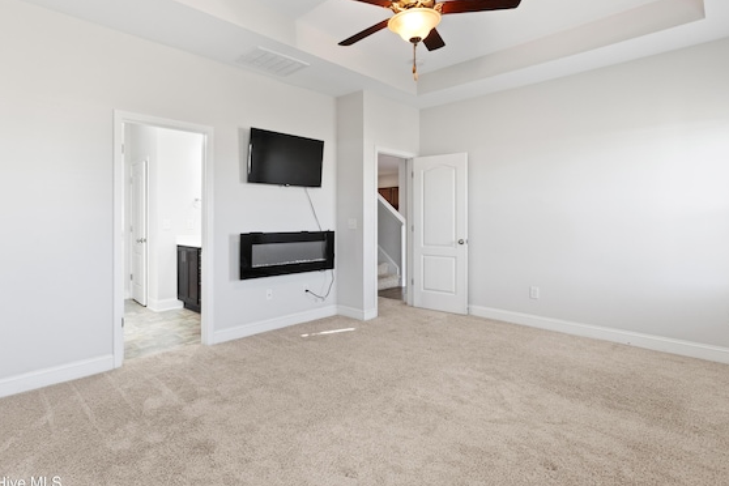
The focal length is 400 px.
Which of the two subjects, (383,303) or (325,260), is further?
(383,303)

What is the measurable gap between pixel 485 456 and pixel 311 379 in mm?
1407

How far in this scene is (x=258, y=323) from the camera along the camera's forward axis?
425 cm

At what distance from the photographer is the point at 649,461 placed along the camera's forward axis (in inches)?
80.6

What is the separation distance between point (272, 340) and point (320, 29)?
120 inches

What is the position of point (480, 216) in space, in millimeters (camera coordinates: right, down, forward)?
(1446, -339, 4998)

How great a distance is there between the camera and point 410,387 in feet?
9.58

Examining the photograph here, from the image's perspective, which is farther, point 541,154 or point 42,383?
point 541,154

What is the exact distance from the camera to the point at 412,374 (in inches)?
125

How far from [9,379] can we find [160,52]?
108 inches

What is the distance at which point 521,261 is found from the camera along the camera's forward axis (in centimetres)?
466

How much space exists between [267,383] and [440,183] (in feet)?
11.1

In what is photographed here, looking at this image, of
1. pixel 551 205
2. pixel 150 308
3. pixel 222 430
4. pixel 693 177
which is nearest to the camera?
pixel 222 430

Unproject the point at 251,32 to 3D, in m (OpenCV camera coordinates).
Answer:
(-0.93, -1.73, 3.21)

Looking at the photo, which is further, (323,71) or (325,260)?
(325,260)

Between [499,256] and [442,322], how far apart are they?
1052 millimetres

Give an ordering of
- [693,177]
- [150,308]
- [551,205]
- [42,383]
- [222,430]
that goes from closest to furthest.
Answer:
[222,430] → [42,383] → [693,177] → [551,205] → [150,308]

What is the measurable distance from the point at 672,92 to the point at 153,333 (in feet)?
18.4

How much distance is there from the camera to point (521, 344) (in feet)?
12.9

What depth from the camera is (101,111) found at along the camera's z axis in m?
3.10

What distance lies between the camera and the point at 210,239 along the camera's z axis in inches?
152

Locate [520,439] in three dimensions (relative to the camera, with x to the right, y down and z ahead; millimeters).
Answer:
(854, 1073, 2231)

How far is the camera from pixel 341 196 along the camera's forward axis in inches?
196
